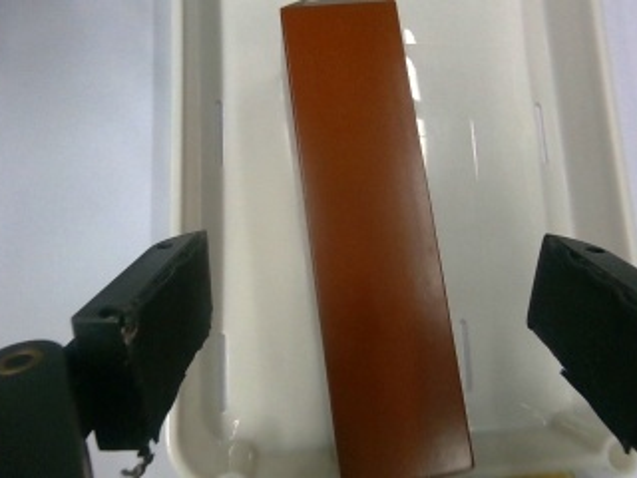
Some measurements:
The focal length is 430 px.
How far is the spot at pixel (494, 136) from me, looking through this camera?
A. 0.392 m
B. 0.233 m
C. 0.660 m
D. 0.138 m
B
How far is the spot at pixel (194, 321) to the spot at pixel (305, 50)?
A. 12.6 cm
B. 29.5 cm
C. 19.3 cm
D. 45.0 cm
A
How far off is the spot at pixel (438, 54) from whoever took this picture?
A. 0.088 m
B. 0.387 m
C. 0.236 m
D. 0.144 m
C
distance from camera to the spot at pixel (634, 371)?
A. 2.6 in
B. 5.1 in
A
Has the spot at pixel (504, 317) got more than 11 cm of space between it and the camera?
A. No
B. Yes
B
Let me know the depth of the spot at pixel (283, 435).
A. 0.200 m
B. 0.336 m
A
